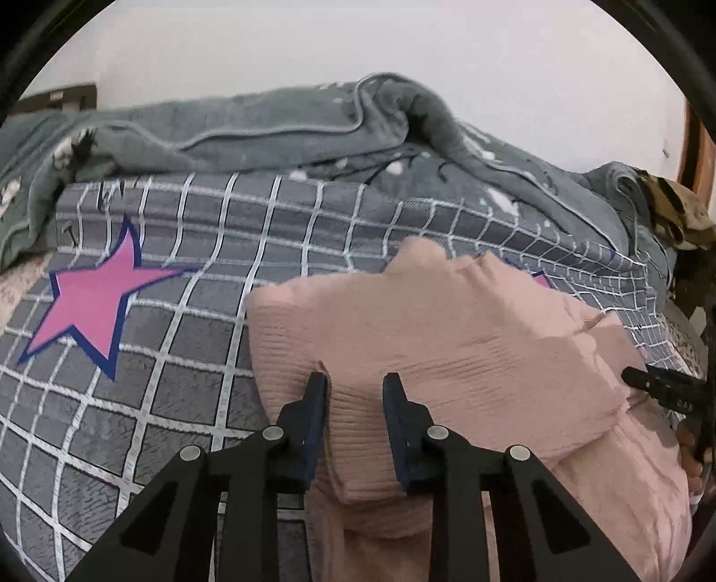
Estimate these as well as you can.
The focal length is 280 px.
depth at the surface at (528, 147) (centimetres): 57
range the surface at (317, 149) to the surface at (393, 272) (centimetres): 17
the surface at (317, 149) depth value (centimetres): 27
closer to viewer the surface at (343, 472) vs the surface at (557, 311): surface at (343, 472)
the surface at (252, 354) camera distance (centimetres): 13
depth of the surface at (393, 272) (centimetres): 24
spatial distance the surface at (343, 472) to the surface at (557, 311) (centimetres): 28
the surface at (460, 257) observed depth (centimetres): 28
